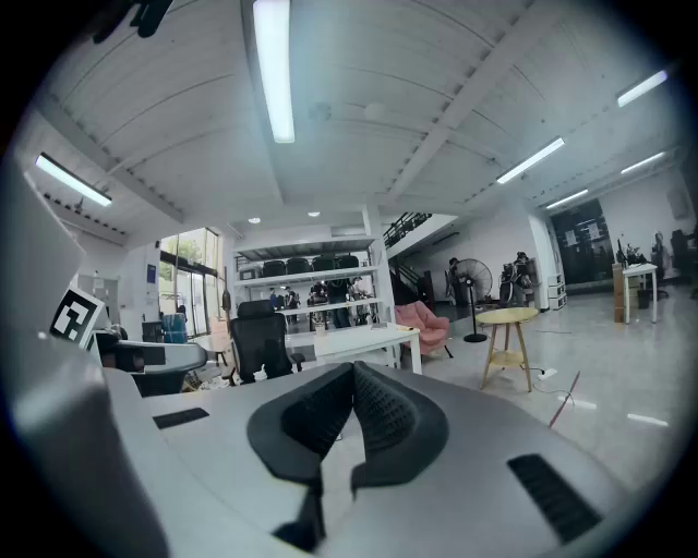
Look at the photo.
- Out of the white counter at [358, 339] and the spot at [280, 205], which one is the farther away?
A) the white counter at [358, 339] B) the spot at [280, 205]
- B)
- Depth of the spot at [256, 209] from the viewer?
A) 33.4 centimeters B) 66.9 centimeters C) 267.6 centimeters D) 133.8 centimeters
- C)
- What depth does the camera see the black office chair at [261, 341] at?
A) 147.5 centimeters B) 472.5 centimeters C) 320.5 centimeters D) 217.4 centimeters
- A)
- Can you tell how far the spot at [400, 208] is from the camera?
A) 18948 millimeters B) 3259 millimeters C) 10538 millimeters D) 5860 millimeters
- B)
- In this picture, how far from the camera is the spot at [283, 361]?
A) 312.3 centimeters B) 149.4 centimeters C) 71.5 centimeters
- B)
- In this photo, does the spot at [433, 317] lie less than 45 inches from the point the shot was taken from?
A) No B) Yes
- A)
